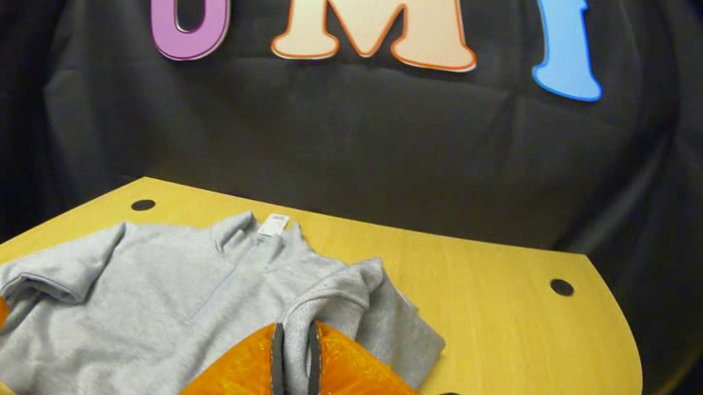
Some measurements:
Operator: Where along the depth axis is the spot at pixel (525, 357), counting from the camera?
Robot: 298 millimeters
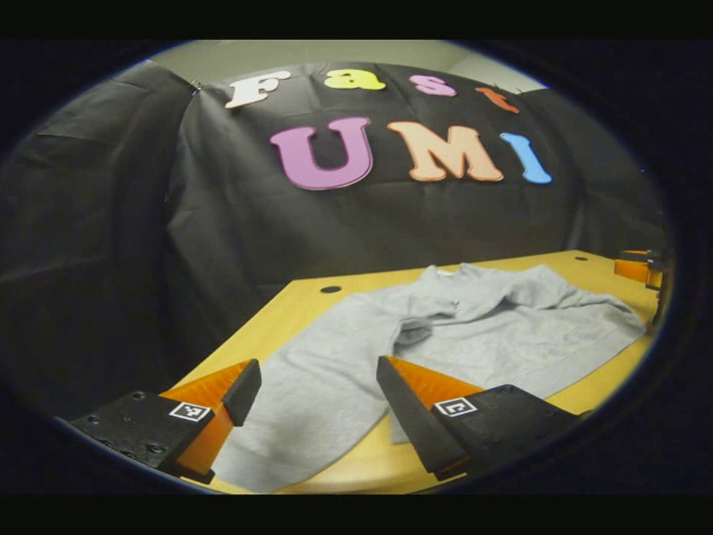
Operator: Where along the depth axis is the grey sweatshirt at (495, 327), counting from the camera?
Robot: 264 millimeters
